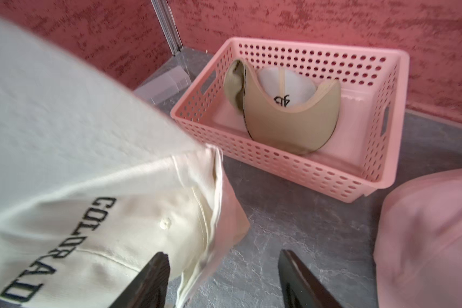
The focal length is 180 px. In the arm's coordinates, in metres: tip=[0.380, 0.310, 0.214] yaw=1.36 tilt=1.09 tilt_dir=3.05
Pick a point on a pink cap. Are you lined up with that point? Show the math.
Pink cap: at (428, 253)
Spot straight below the gripper: (251, 283)
Error right in the image ≈ 0.181 m
Error up in the image ≈ 0.021 m
Image right, in the arm's axes = (cos(yaw), sin(yaw)) = (cos(1.36), sin(1.36)) = (0.209, 0.978)
Image up, in the arm's axes = (-sin(yaw), cos(yaw)) = (-0.978, 0.209)
Move = error right × image right + error up × image up = 0.181 × (0.209, 0.978) + 0.021 × (-0.978, 0.209) = (0.017, 0.181) m
New position = tip + move = (0.380, 0.310) + (0.017, 0.181) = (0.397, 0.491) m
Distance to move = √(0.017² + 0.181²) = 0.182 m
Lined up (within 0.02 m)? 0.182 ≥ 0.02, so no
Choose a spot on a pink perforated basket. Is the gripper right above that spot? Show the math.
Pink perforated basket: at (351, 168)
Spot straight below the gripper: (251, 283)
Error right in the image ≈ 0.177 m
Error up in the image ≈ 0.150 m
Image right, in the arm's axes = (cos(yaw), sin(yaw)) = (cos(1.36), sin(1.36)) = (0.209, 0.978)
Image up, in the arm's axes = (-sin(yaw), cos(yaw)) = (-0.978, 0.209)
Move = error right × image right + error up × image up = 0.177 × (0.209, 0.978) + 0.150 × (-0.978, 0.209) = (-0.110, 0.204) m
New position = tip + move = (0.380, 0.310) + (-0.110, 0.204) = (0.270, 0.514) m
Distance to move = √((-0.110)² + 0.204²) = 0.232 m
Lined up (within 0.02 m)? 0.232 ≥ 0.02, so no
